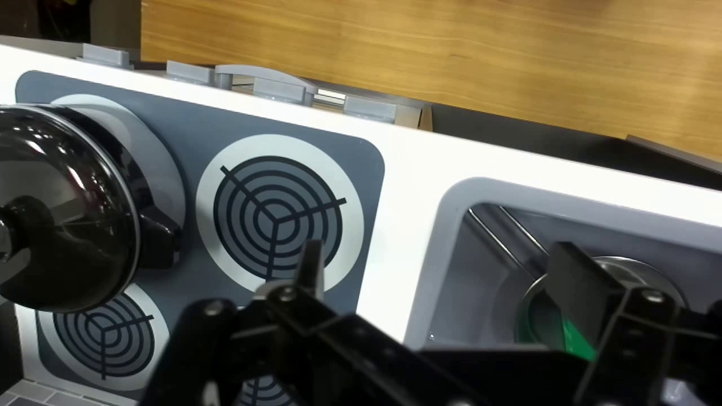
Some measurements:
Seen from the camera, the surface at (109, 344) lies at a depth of 345 mm.
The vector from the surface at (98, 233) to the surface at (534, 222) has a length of 293 mm.
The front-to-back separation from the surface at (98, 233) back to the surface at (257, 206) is 54 mm.
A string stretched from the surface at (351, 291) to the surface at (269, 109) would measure 133 mm.
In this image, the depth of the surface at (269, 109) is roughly 257 mm.
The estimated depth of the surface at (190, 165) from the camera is 280 mm.
